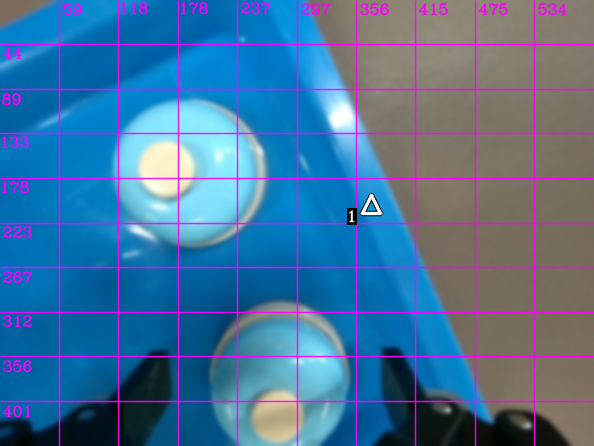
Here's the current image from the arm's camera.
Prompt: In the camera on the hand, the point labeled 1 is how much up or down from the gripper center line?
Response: 7.0 cm up

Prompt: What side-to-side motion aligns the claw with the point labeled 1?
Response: 3.9 cm right

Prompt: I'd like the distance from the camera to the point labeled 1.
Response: 14.2 cm

